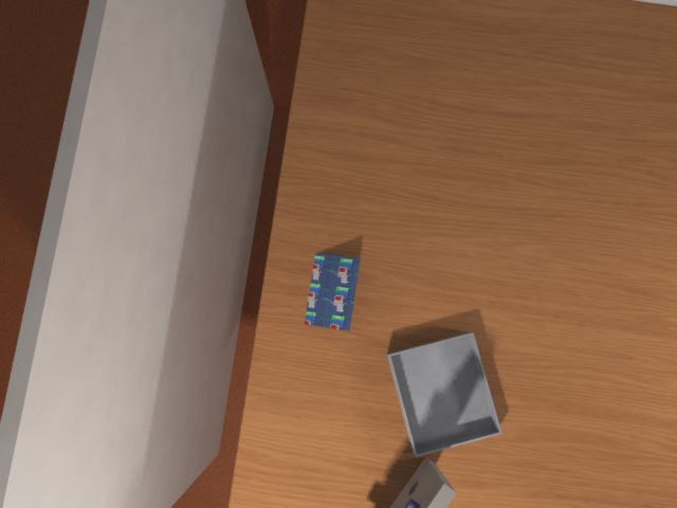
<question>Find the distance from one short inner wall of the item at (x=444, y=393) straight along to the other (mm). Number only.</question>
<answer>167</answer>
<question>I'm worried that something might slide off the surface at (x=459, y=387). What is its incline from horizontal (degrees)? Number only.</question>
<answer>0</answer>
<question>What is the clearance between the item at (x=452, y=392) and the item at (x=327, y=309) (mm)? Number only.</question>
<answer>77</answer>
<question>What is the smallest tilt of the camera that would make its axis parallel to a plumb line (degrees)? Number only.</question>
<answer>7</answer>
